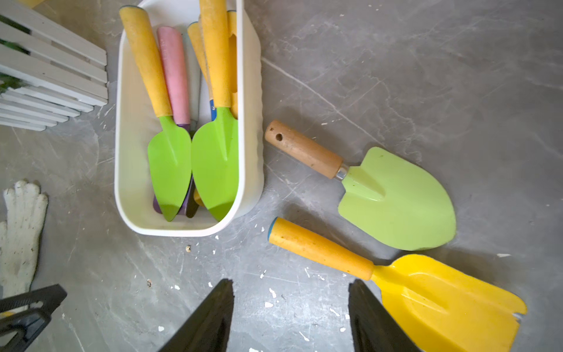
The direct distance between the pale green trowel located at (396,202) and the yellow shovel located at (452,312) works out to 9.0 cm.
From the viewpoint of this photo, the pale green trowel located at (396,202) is 19.1 cm away.
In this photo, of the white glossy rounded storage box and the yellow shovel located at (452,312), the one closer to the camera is the yellow shovel.
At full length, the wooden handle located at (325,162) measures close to 7.9 cm.
